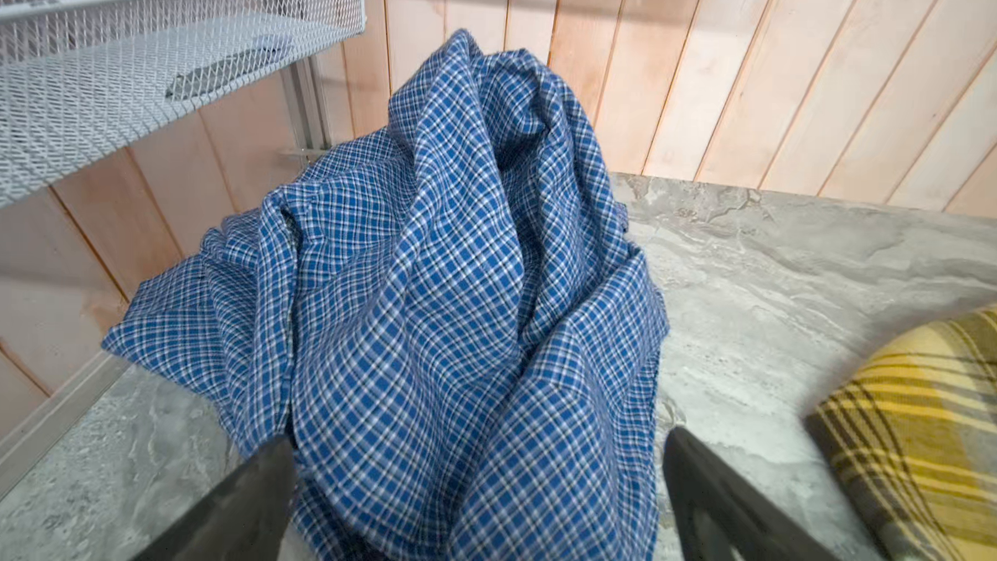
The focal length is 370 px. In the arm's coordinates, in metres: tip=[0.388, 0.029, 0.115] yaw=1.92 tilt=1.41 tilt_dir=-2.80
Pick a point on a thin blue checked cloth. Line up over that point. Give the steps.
Thin blue checked cloth: pixel (420, 317)
Going straight down, the gripper lands at: (468, 546)
Error right in the image ≈ -0.023 m
Error up in the image ≈ 0.063 m
Image right, in the arm's axes = (cos(yaw), sin(yaw)) = (cos(1.92), sin(1.92)) = (-0.342, 0.940)
Image up, in the arm's axes = (-sin(yaw), cos(yaw)) = (-0.940, -0.342)
Move = error right × image right + error up × image up = -0.023 × (-0.342, 0.940) + 0.063 × (-0.940, -0.342) = (-0.051, -0.043) m
Target = tip + move = (0.388, 0.029) + (-0.051, -0.043) = (0.337, -0.014) m
Distance to move = √((-0.051)² + (-0.043)²) = 0.067 m
Lined up to begin with (within 0.02 m)? 0.067 ≥ 0.02, so no
